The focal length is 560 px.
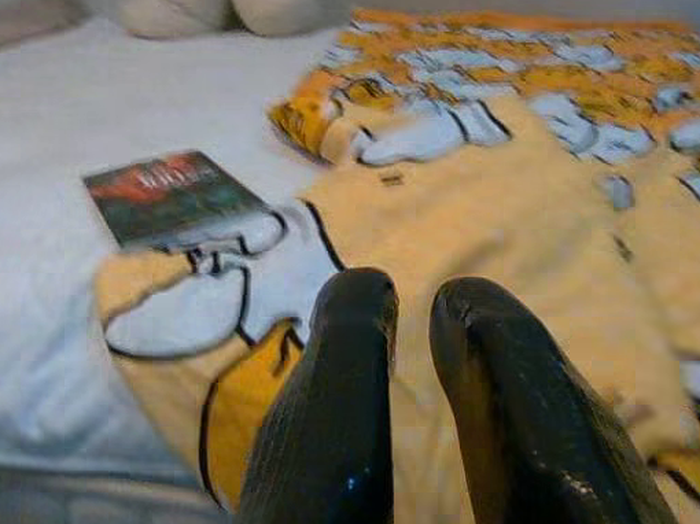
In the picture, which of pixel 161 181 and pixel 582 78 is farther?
pixel 582 78

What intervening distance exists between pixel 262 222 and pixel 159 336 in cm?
15.1

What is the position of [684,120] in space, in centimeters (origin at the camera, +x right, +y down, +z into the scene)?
(43.3, -18.4, 69.9)

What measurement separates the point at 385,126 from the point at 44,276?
35.3cm

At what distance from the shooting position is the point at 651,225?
48.4cm

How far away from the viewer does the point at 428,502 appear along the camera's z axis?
338 millimetres

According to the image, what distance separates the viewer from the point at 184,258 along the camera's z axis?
1.547 feet

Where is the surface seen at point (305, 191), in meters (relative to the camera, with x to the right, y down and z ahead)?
(-0.043, -0.068, 0.539)

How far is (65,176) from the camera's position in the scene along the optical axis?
0.666 meters

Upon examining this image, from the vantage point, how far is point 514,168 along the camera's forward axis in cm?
46.9

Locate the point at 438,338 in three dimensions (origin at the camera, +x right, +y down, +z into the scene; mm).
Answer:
(17, 14, 104)

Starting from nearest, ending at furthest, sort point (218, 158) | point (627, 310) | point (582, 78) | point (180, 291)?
point (627, 310) → point (180, 291) → point (218, 158) → point (582, 78)

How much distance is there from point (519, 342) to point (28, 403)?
446mm

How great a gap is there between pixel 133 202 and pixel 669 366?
49.4 centimetres

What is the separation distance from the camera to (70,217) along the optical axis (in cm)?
57.1

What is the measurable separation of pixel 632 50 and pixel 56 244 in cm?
105.0

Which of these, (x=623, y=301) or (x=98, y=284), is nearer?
(x=623, y=301)

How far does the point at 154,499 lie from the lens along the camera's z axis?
0.412 m

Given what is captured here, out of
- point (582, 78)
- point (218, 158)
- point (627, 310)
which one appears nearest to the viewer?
point (627, 310)

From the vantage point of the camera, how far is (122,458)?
40.9cm

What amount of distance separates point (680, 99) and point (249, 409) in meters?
0.777

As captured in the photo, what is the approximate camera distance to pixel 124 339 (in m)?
0.410
